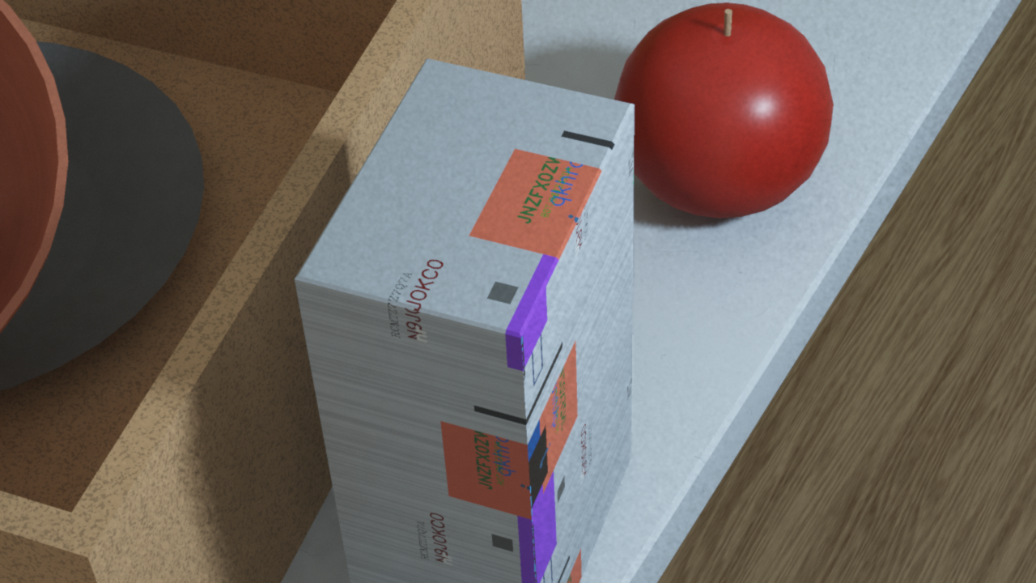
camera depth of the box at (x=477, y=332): 48 cm
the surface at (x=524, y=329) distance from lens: 47 cm
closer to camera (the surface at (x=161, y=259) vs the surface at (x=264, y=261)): the surface at (x=264, y=261)
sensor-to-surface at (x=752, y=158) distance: 67 cm
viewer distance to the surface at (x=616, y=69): 77 cm
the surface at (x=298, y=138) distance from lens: 75 cm
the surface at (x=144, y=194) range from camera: 72 cm
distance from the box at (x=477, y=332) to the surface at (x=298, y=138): 29 cm
